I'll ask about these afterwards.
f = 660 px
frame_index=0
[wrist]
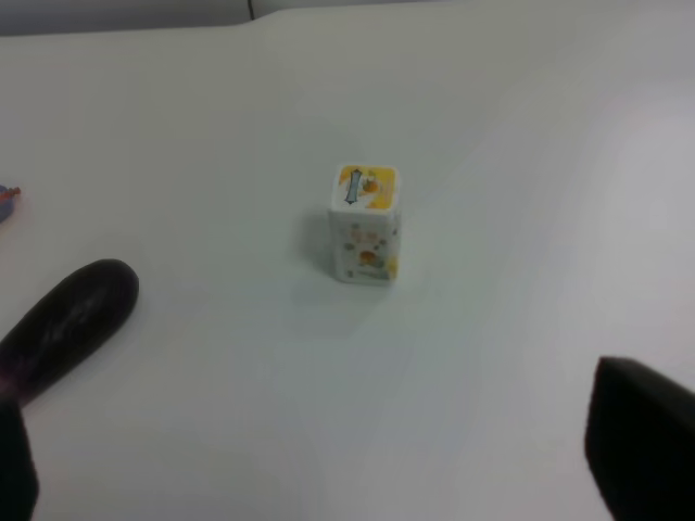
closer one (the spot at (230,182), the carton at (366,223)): the carton at (366,223)
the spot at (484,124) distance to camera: 52.3 cm
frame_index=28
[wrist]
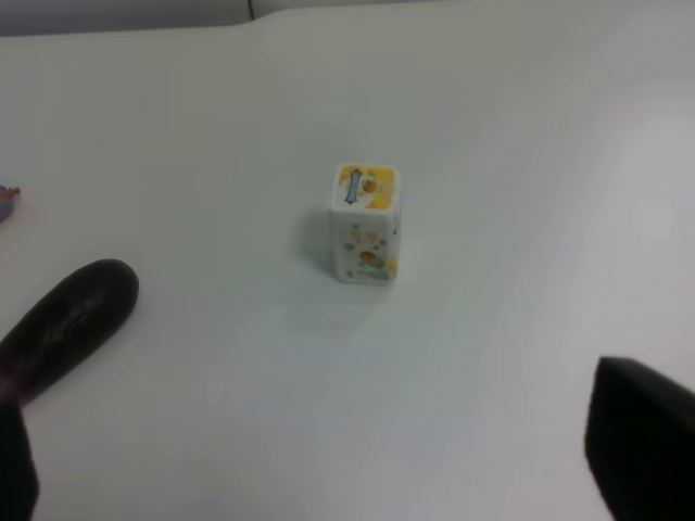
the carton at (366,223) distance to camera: 38.3 cm
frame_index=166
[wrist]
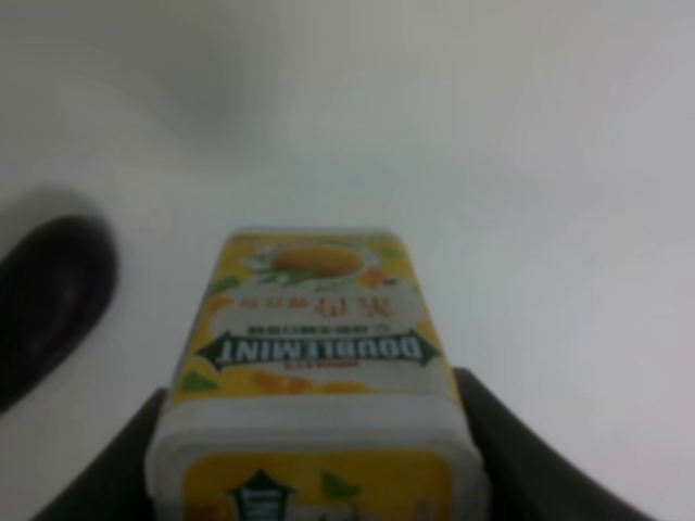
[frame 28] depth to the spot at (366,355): 41.4 cm
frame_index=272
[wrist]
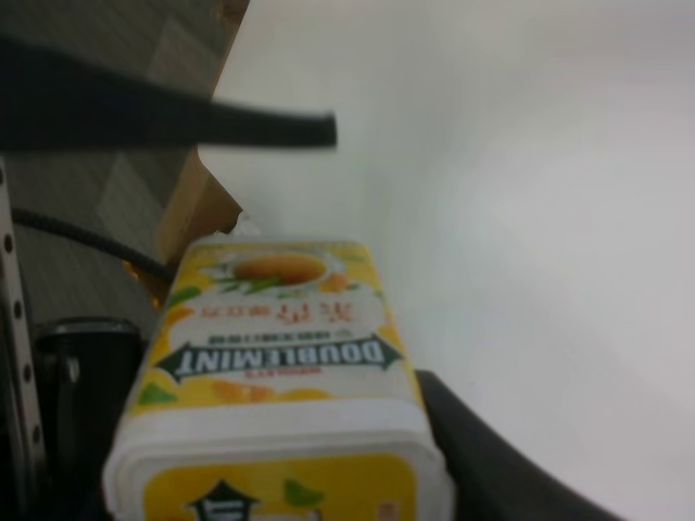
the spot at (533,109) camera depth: 37.3 cm
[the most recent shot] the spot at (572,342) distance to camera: 34.9 cm
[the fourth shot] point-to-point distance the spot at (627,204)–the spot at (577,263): 3.8 cm
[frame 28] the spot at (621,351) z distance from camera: 40.9 cm
